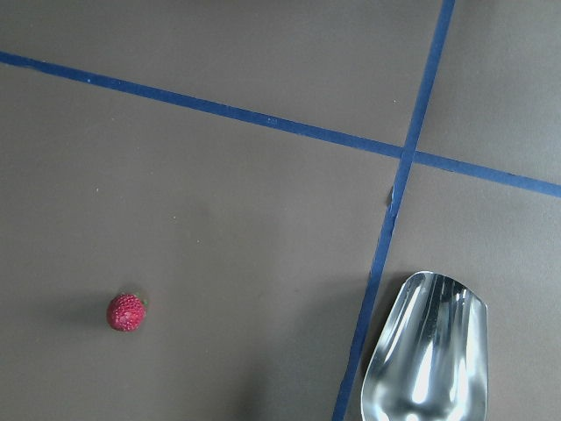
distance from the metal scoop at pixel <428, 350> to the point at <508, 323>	0.079 meters
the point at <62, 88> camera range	0.361 meters
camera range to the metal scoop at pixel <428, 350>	0.328 meters
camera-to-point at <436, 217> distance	0.346 meters
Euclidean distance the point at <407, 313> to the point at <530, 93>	0.211 meters
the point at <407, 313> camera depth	0.334 meters
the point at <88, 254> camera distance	0.363 meters
